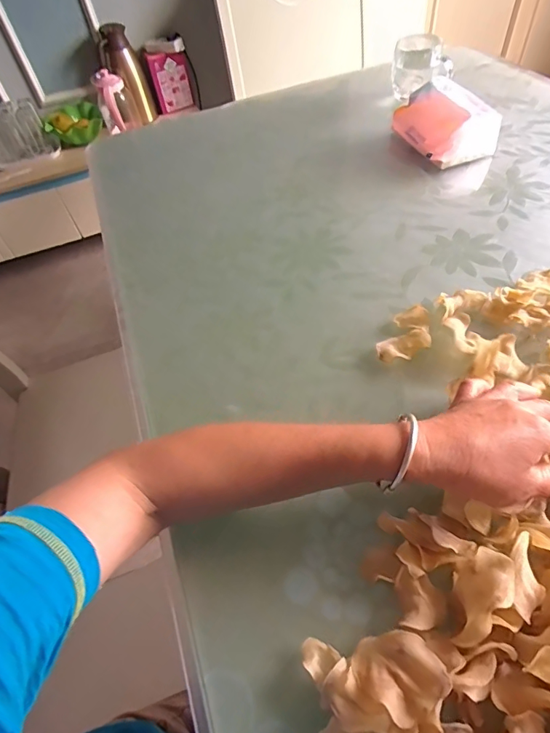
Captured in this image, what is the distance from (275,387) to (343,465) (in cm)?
15.0

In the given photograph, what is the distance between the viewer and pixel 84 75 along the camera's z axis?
1427mm

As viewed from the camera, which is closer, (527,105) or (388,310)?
(388,310)

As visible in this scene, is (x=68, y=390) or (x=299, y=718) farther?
(x=68, y=390)

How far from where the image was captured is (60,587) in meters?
0.218

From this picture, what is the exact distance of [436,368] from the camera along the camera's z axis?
0.414 metres

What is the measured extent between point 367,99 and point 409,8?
3.337 feet

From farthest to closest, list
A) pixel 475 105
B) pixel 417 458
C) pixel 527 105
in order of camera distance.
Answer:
pixel 527 105 > pixel 475 105 > pixel 417 458

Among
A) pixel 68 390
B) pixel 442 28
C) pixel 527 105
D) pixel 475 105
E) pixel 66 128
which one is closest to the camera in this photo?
pixel 475 105

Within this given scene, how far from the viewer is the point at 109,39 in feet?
4.437

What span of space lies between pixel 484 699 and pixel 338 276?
0.386 m

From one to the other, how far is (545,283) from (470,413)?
250 millimetres

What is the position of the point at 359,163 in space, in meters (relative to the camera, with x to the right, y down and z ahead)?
(0.132, -0.316, 0.664)

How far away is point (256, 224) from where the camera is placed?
0.577 m

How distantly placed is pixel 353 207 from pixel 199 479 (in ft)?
1.457

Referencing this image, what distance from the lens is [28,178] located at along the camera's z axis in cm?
133.5

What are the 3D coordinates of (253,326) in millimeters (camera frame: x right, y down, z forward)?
(-23, -43, 463)

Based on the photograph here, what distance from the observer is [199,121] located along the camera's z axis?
78.1cm

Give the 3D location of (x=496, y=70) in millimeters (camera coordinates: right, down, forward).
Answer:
(404, -540, 777)

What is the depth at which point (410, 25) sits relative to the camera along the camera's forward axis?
4.819 feet

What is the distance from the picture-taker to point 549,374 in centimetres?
38.8

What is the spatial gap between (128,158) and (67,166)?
877mm

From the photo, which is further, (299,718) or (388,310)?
(388,310)
